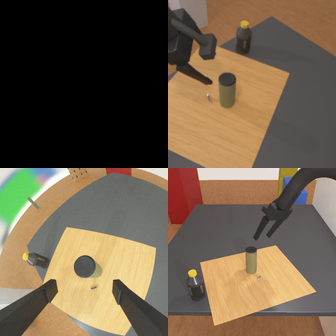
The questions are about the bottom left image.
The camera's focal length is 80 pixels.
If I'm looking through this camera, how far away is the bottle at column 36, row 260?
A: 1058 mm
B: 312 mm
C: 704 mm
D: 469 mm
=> B
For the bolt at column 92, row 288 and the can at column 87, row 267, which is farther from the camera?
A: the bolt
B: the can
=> A
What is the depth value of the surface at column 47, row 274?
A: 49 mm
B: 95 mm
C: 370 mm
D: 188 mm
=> C
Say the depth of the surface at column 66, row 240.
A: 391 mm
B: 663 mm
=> A
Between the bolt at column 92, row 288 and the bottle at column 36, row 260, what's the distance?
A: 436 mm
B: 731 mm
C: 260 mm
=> C
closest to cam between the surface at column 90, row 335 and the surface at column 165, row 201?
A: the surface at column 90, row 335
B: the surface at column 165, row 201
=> A
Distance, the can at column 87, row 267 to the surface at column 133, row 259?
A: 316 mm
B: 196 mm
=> B
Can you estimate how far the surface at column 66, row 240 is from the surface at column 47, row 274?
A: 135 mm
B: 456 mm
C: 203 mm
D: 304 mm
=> C
